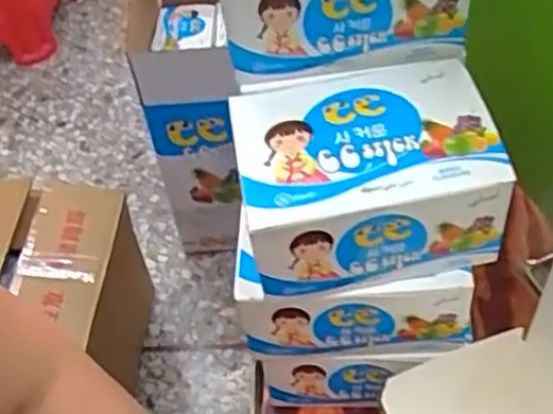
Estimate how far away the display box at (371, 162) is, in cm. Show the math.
Opposite edges: (242, 204), (509, 157)
Physical size ≈ 15.9 cm
Size in pixels = √((509 − 242)² + (204 − 157)²) = 271 px
Focal length ≈ 720 px
Depth = focal length × physical size ÷ size in pixels = 720 × 15.9 ÷ 271 = 42.2 cm
